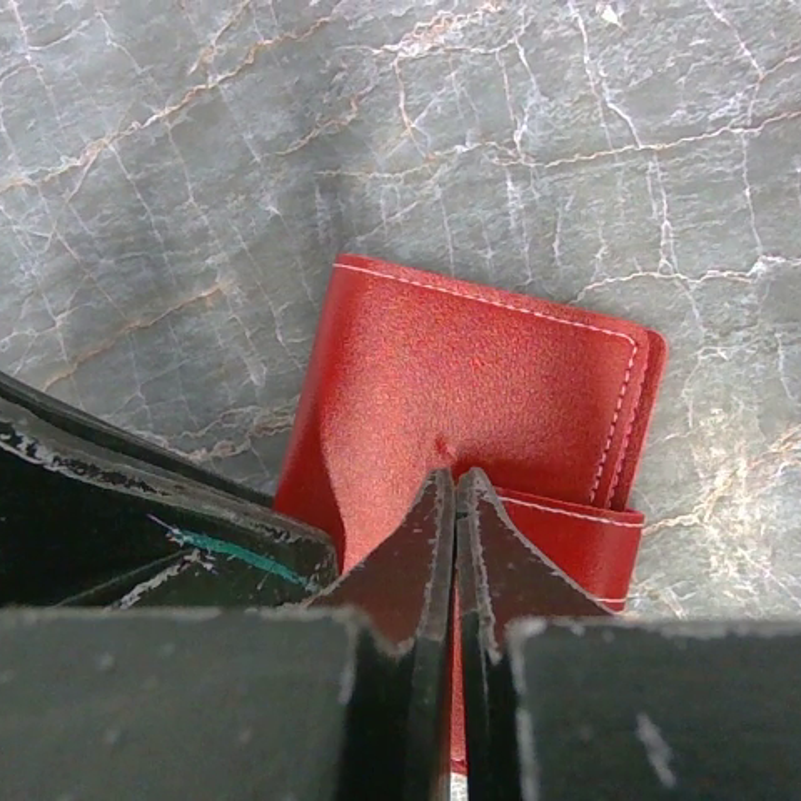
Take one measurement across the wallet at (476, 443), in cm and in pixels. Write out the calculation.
Physical size ≈ 7.6 cm
Edges: (299, 401), (630, 480)
Apparent size = √((630 − 299)² + (480 − 401)²) = 340 px
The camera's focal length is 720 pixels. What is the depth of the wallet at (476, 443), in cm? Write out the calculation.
Depth = focal length × physical size ÷ apparent size = 720 × 7.6 ÷ 340 = 16.1 cm
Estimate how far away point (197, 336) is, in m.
0.184
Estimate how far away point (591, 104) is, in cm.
16.7
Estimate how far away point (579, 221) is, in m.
0.168
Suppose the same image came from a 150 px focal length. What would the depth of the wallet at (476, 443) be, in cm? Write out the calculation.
Depth = focal length × physical size ÷ apparent size = 150 × 7.6 ÷ 340 = 3.4 cm
